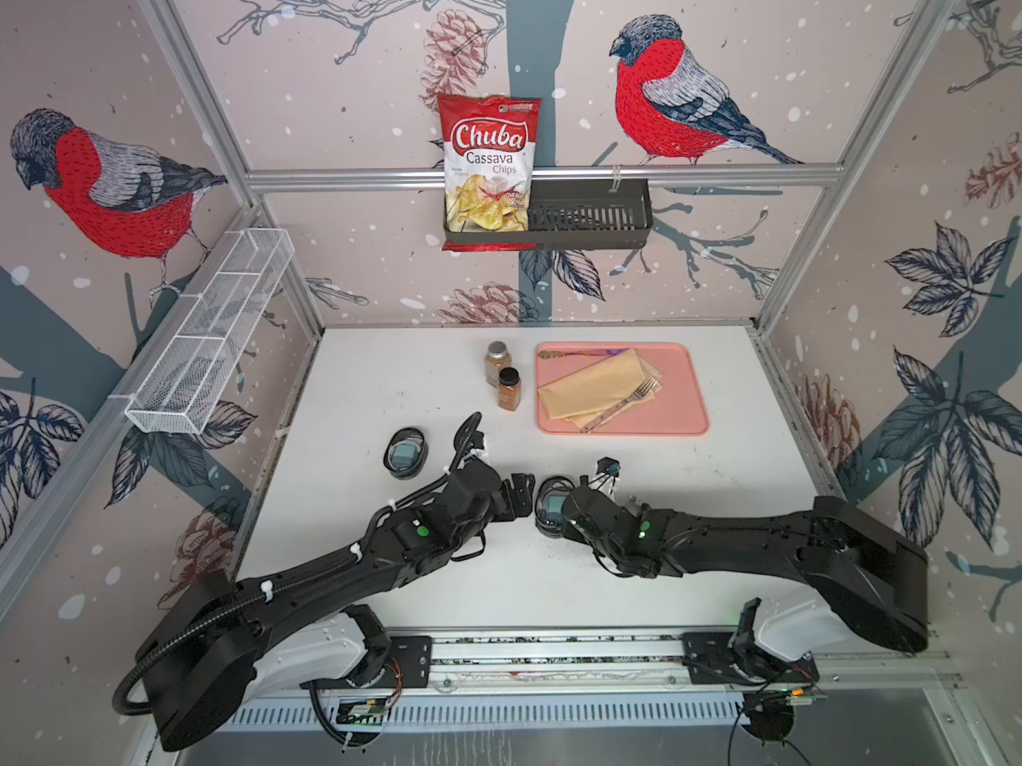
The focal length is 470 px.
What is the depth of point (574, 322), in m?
1.26
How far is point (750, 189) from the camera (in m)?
0.99
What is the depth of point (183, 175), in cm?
80.6
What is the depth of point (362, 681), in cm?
65.5
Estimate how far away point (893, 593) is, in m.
0.43
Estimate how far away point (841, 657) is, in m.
0.76
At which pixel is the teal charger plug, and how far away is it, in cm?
(403, 456), 95.7 cm
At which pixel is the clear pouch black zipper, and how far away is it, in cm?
(405, 452), 96.9 cm
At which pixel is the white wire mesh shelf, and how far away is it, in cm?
(176, 392), 70.9 cm
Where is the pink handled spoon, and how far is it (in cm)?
(550, 354), 116.0 cm
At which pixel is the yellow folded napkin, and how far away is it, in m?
(585, 387), 1.092 m
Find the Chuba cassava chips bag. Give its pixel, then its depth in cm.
(488, 154), 83.9 cm
